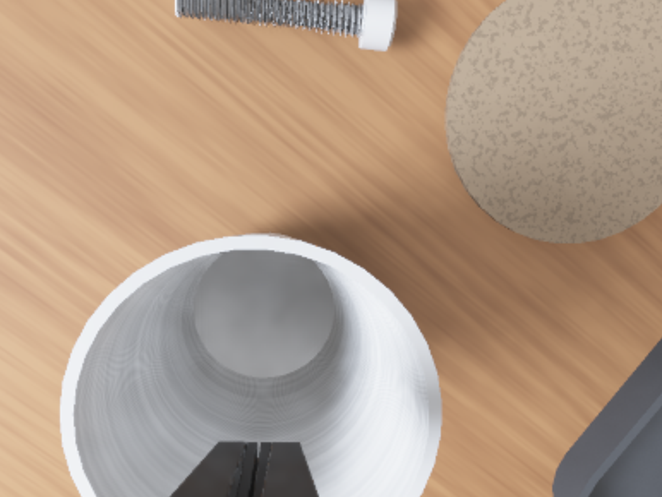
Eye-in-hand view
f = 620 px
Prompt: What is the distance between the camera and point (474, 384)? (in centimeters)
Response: Somewhere near 25.8 cm.

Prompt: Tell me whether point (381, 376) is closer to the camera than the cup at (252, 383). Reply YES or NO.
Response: YES

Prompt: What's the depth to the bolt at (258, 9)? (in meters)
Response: Somewhere near 0.216 m.

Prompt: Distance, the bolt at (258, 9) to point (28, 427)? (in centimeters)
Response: I'd say 18.7 cm.

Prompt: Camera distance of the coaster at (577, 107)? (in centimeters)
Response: 24.0 cm.

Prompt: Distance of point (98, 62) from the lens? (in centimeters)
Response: About 22.6 cm from the camera.

